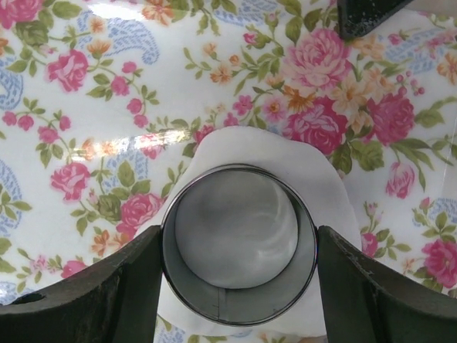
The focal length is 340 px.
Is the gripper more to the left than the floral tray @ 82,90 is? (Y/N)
N
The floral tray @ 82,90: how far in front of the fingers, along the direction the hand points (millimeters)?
about 60 millimeters
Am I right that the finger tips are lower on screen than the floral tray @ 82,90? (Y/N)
Y
